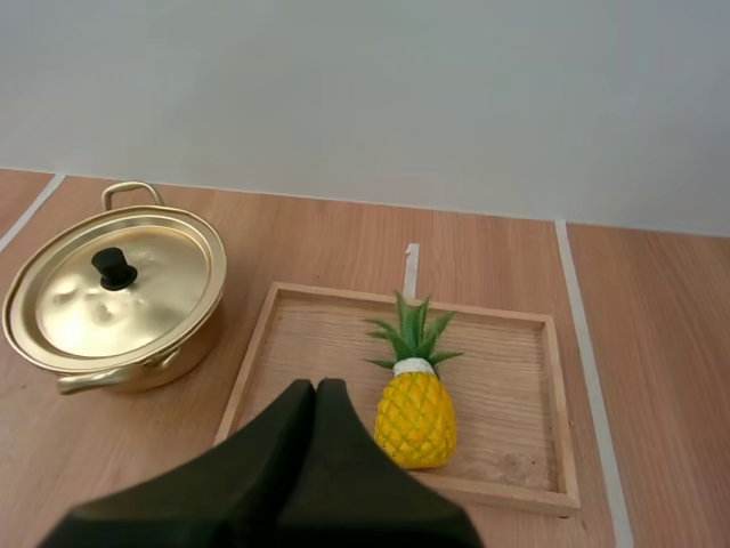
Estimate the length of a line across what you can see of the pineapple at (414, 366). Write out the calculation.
Physical size ≈ 13.4 cm
Edges: (413, 306), (418, 468)
Size in the image = √((418 − 413)² + (468 − 306)²) = 162 px
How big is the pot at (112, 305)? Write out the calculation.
Physical size ≈ 18.0 cm
Edges: (53, 372), (203, 221)
Size in the image = √((203 − 53)² + (372 − 221)²) = 213 px
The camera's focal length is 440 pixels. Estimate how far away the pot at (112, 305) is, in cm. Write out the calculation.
Depth = focal length × physical size / size in the image = 440 × 18.0 / 213 = 37.2 cm
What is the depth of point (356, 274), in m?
0.51
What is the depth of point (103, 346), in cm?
34.0
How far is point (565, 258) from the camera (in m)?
0.53
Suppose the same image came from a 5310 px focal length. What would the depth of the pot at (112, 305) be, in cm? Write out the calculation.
Depth = focal length × physical size / size in the image = 5310 × 18.0 / 213 = 448.7 cm
